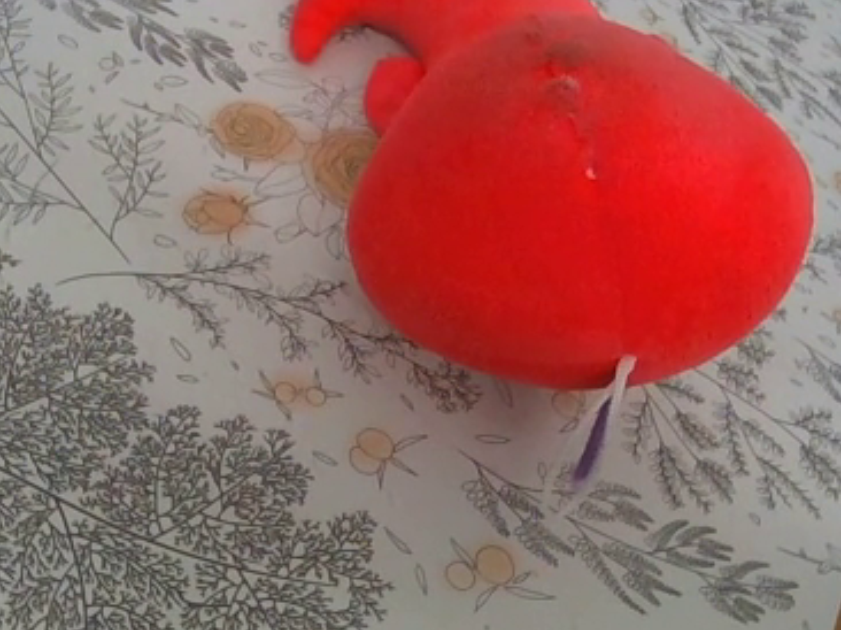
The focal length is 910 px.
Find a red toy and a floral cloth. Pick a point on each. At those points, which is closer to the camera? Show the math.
Red toy: at (577, 203), depth ≈ 21.7 cm
Floral cloth: at (14, 329), depth ≈ 25.8 cm
Comparison: 21.7 < 25.8
Closer to the camera: red toy
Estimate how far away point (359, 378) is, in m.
0.28
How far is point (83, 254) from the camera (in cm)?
27.7
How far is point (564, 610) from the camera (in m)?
0.25
